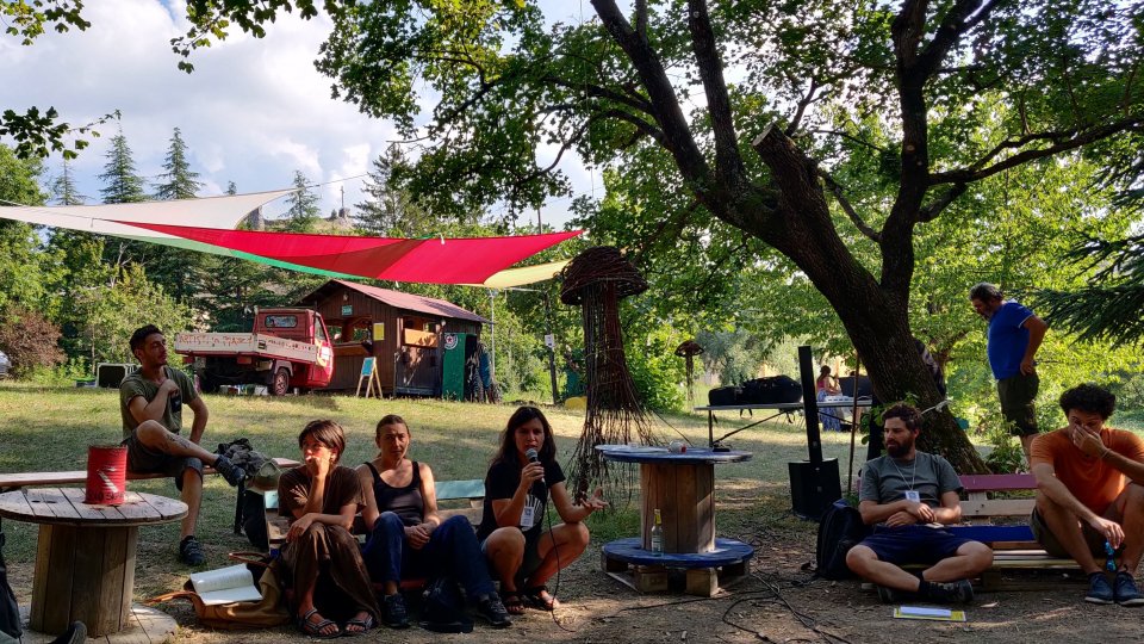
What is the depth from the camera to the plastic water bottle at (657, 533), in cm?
435.5
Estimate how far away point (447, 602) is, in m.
3.494
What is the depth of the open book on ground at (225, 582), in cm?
350.8
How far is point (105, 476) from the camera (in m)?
3.158
